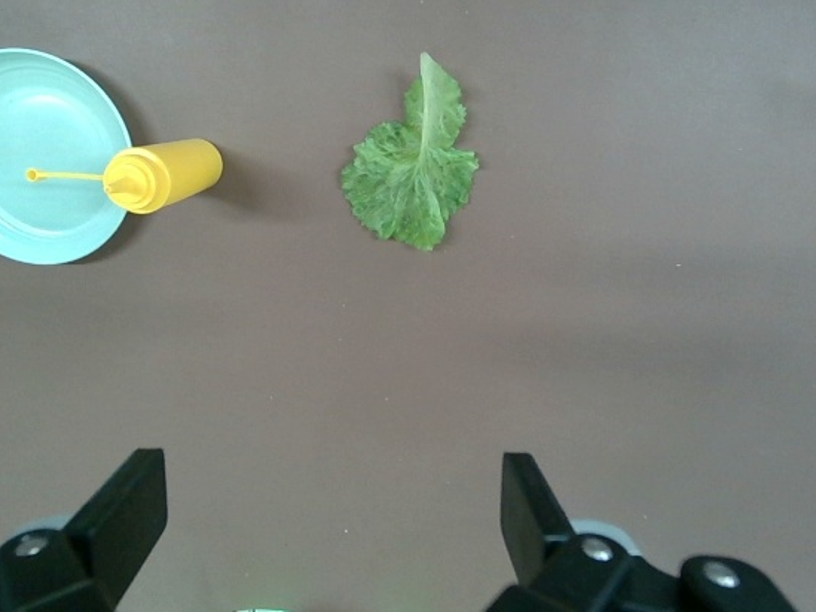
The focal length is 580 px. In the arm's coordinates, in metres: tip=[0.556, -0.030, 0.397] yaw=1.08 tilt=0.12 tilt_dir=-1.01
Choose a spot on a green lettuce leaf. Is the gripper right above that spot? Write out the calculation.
Green lettuce leaf: at (408, 180)
Spot straight below the gripper: (385, 231)
Gap right in the image ≈ 0.022 m
Gap up in the image ≈ 0.049 m
Image right, in the arm's axes = (cos(yaw), sin(yaw)) = (cos(1.08), sin(1.08)) = (0.471, 0.882)
Image up, in the arm's axes = (-sin(yaw), cos(yaw)) = (-0.882, 0.471)
Move = gap right · image right + gap up · image up = 0.022 · (0.471, 0.882) + 0.049 · (-0.882, 0.471) = (-0.033, 0.042) m
Goal = tip + move = (0.556, -0.030) + (-0.033, 0.042) = (0.523, 0.012) m
Length of the move = √((-0.033)² + 0.042²) = 0.053 m
Lined up (within 0.02 m)? 0.053 ≥ 0.02, so no
